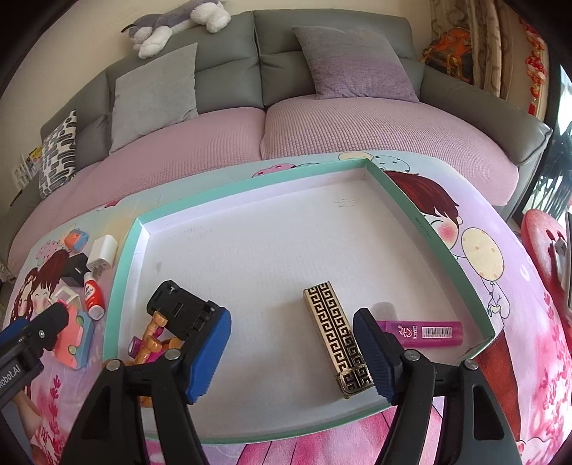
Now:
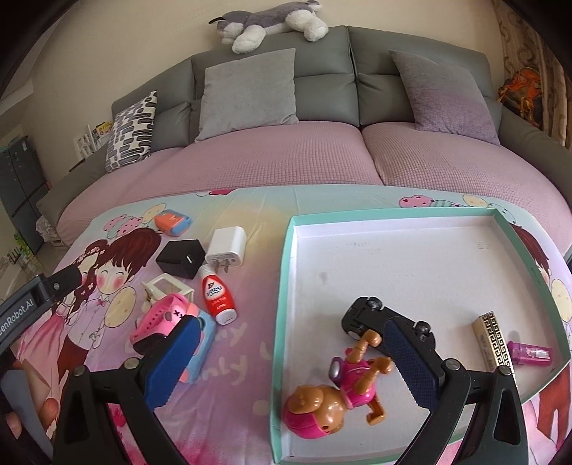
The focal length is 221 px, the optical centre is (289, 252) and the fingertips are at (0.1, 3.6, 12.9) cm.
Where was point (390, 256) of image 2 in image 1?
[220, 235]
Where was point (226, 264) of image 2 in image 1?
[100, 269]
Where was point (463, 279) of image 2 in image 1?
[303, 247]
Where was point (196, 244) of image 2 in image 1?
[83, 256]
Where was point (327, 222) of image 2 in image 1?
[168, 214]
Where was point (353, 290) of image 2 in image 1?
[177, 275]
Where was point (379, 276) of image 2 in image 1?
[203, 257]
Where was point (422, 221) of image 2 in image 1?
[270, 189]
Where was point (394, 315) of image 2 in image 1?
[186, 296]
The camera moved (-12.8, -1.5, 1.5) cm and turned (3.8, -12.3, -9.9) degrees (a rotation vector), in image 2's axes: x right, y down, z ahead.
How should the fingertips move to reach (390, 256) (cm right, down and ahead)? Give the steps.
In image 1: (220, 235)
Lens distortion: too large to triangulate
Estimated depth ≈ 21.7 cm
Right of the camera ≈ 10.7 cm
Down from the camera ≈ 0.4 cm
From the fingertips = (right, down, depth) − fingertips = (10.7, 0.4, 21.7) − (0.1, 3.6, 12.9) = (10.6, -3.2, 8.8) cm
Between the fingers? no
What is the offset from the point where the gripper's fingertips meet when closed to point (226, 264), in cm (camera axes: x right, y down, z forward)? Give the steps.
In image 1: (100, 269)
Lens distortion: too large to triangulate
Estimated depth ≈ 24.3 cm
Right of the camera ≈ -7.2 cm
Down from the camera ≈ 1.3 cm
From the fingertips = (right, down, depth) − fingertips = (-7.2, 1.3, 24.3) − (0.1, 3.6, 12.9) = (-7.3, -2.3, 11.4) cm
Between the fingers? no
